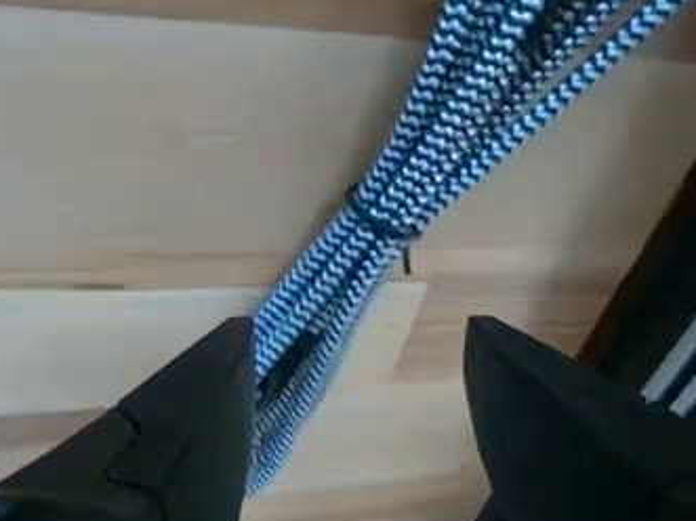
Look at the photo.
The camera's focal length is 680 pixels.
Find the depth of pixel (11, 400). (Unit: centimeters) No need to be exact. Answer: about 15 centimeters
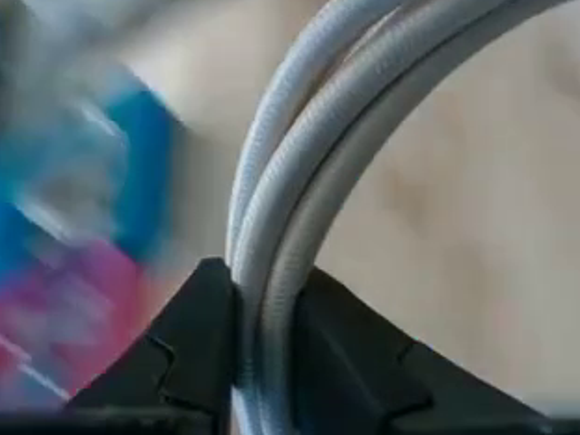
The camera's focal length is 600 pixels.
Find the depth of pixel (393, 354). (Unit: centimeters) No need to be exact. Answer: about 7 centimeters
